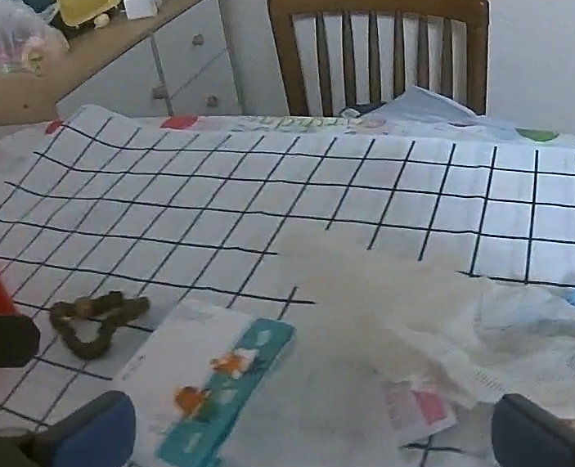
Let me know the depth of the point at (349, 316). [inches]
13.2 inches
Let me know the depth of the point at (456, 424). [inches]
12.1 inches
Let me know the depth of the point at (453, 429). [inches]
12.1 inches
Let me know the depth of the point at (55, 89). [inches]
32.3 inches
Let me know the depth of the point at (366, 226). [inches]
18.5 inches
